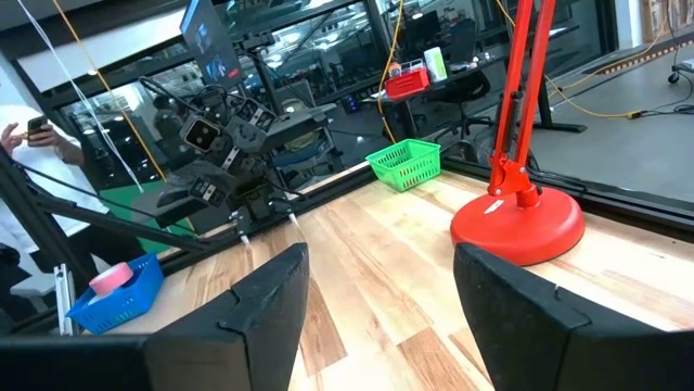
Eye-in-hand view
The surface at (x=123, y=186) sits 10.9 ft from the camera.
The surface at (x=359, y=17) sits 11.7 ft from the camera.
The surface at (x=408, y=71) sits 8.0 ft from the camera.
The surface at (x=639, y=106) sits 9.2 ft from the camera.
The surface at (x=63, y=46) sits 9.5 ft from the camera.
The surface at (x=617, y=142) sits 8.0 ft from the camera.
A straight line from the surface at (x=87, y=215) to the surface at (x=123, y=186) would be 10.4 ft long.
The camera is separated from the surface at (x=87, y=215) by 2.1 ft.
